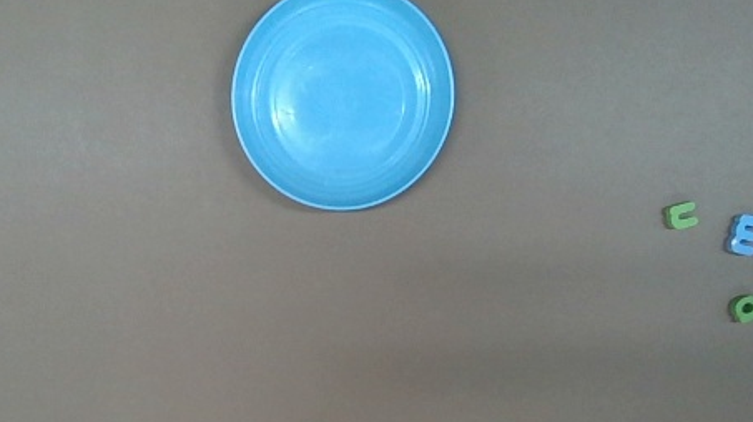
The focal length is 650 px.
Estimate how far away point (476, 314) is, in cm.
63.6
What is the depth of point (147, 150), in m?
0.61
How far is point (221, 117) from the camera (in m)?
0.61
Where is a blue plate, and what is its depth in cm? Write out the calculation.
Pixel: (343, 90)
Edges: (231, 95), (454, 95)
Apparent size = 454 - 231 = 223 px
Real size ≈ 20.0 cm
Depth = focal length · real size / apparent size = 650 · 20.0 / 223 = 58.3 cm
